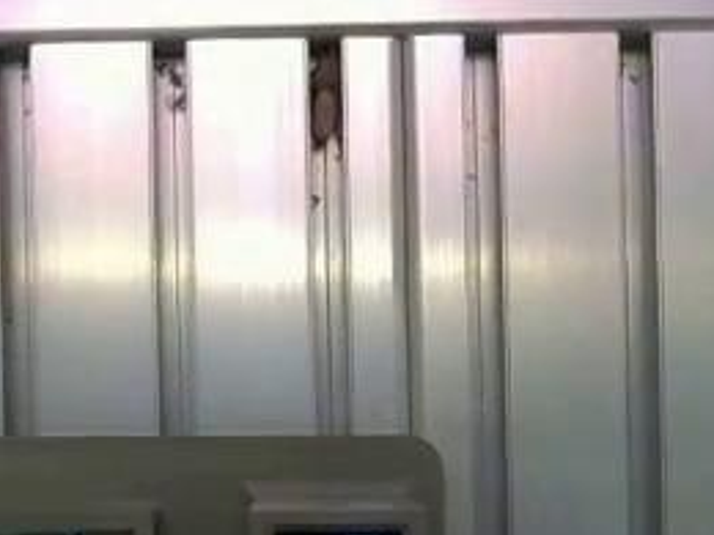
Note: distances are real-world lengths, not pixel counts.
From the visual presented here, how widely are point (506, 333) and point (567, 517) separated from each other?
0.050 metres

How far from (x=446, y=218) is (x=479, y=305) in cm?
2.4

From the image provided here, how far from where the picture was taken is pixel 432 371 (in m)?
0.280

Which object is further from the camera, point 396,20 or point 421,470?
point 396,20

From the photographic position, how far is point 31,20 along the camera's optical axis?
284mm

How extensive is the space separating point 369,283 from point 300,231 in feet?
0.072

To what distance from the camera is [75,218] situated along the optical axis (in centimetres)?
28.0

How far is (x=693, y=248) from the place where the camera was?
289 mm

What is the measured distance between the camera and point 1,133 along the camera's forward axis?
11.19 inches

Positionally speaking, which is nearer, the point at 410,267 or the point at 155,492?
the point at 155,492

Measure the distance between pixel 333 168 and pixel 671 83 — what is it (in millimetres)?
90

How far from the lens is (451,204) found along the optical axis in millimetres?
286

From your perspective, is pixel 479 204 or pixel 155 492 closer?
pixel 155 492

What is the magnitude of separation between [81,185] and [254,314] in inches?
2.18

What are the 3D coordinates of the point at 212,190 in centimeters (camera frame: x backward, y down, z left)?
(-28.2, -1.9, 3.7)

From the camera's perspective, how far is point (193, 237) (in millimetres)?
280

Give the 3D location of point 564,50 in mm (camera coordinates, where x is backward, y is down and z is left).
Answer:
(-292, -55, -53)

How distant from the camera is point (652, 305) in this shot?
0.288 m

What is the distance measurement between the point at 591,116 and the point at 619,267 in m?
0.040

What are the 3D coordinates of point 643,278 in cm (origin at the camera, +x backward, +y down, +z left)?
(-28.8, 0.3, -7.4)

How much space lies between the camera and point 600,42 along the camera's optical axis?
293 mm
